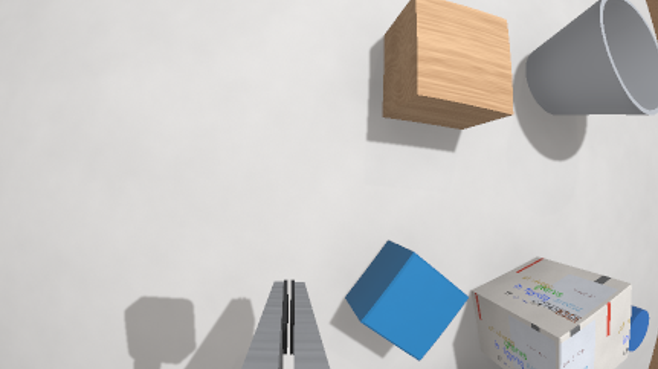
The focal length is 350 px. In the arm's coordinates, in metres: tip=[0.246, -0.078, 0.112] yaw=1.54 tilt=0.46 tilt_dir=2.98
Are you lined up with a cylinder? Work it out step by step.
Cylinder: pixel (637, 327)
Spot straight below the gripper: (283, 251)
Offset right in the picture ≈ 0.346 m
Offset up in the picture ≈ -0.087 m
Picture right, in the arm's axes = (cos(yaw), sin(yaw)) = (cos(1.54), sin(1.54)) = (0.031, 1.000)
Picture up, in the arm's axes = (-sin(yaw), cos(yaw)) = (-1.000, 0.031)
Move = offset right × picture right + offset up × picture up = 0.346 × (0.031, 1.000) + (-0.087) × (-1.000, 0.031) = (0.098, 0.343) m
Target = tip + move = (0.246, -0.078) + (0.098, 0.343) = (0.344, 0.265) m
Distance to move = √(0.098² + 0.343²) = 0.357 m
Lined up (within 0.02 m)? 0.357 ≥ 0.02, so no
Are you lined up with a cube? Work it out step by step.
Cube: pixel (405, 299)
Spot straight below the gripper: (283, 251)
Offset right in the picture ≈ 0.062 m
Offset up in the picture ≈ -0.018 m
Picture right, in the arm's axes = (cos(yaw), sin(yaw)) = (cos(1.54), sin(1.54)) = (0.031, 1.000)
Picture up, in the arm's axes = (-sin(yaw), cos(yaw)) = (-1.000, 0.031)
Move = offset right × picture right + offset up × picture up = 0.062 × (0.031, 1.000) + (-0.018) × (-1.000, 0.031) = (0.020, 0.061) m
Target = tip + move = (0.246, -0.078) + (0.020, 0.061) = (0.266, -0.017) m
Distance to move = √(0.020² + 0.061²) = 0.064 m
Lined up (within 0.02 m)? 0.064 ≥ 0.02, so no
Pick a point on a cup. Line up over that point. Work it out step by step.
Cup: pixel (588, 66)
Spot straight below the gripper: (283, 251)
Offset right in the picture ≈ 0.177 m
Offset up in the picture ≈ 0.115 m
Picture right, in the arm's axes = (cos(yaw), sin(yaw)) = (cos(1.54), sin(1.54)) = (0.031, 1.000)
Picture up, in the arm's axes = (-sin(yaw), cos(yaw)) = (-1.000, 0.031)
Move = offset right × picture right + offset up × picture up = 0.177 × (0.031, 1.000) + 0.115 × (-1.000, 0.031) = (-0.110, 0.181) m
Target = tip + move = (0.246, -0.078) + (-0.110, 0.181) = (0.136, 0.103) m
Distance to move = √((-0.110)² + 0.181²) = 0.212 m
Already lined up (within 0.02 m)? 0.212 ≥ 0.02, so no
